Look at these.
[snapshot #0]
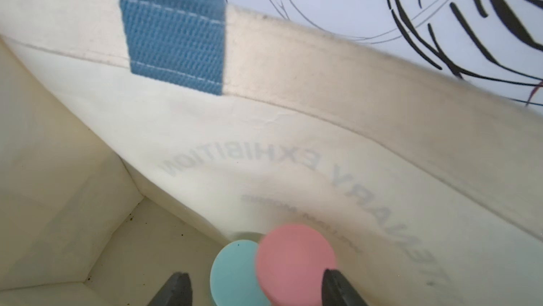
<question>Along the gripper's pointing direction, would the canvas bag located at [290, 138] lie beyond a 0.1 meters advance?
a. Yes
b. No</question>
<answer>b</answer>
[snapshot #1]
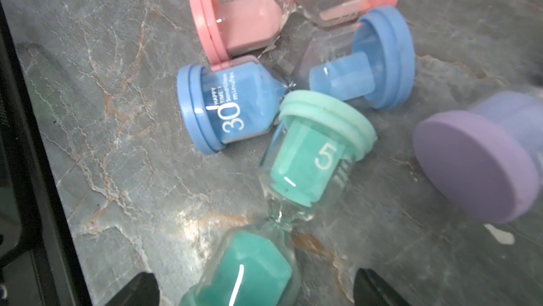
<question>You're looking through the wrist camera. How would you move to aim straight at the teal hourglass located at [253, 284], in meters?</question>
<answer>left 0.002 meters, down 0.001 meters</answer>
